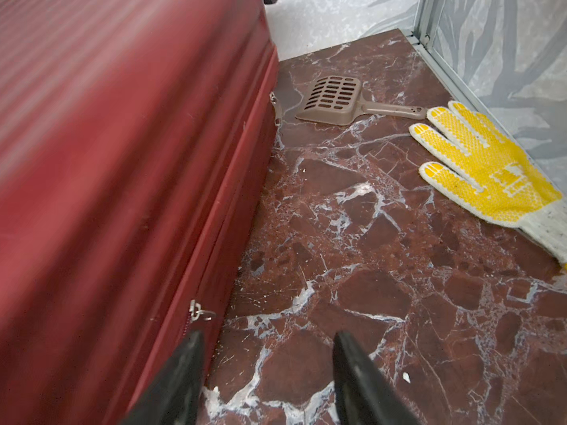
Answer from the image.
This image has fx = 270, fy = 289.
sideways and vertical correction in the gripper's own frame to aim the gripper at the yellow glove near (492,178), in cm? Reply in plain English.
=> To center the yellow glove near (492,178) on the tool axis, the gripper moves 27.3 cm to the right and 4.8 cm down.
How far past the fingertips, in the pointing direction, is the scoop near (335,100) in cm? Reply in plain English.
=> The forward distance from the fingertips along the approach axis to the scoop near (335,100) is 38.3 cm.
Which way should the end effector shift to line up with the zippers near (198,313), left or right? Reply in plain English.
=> To bring the tool in line with the zippers near (198,313), nudge it left.
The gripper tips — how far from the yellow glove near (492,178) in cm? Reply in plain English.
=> The yellow glove near (492,178) is located 36.4 cm from the end effector's fingertips.
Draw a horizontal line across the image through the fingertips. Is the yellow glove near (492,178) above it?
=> Yes.
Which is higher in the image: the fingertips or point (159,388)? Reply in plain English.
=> In the image, the fingertips appear higher than point (159,388).
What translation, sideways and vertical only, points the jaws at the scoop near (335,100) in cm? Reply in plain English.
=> The in-plane displacement between the gripper axis and the scoop near (335,100) amounts to 10.7 cm to the right and 1.3 cm up.
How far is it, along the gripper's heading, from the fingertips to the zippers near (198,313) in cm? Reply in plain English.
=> To be level with the zippers near (198,313), the gripper must still advance 7.5 cm.
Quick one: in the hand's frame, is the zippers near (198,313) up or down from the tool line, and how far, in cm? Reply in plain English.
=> The up/down offset of the zippers near (198,313) from the tool axis, in the gripper's own frame, is 7.7 cm down.
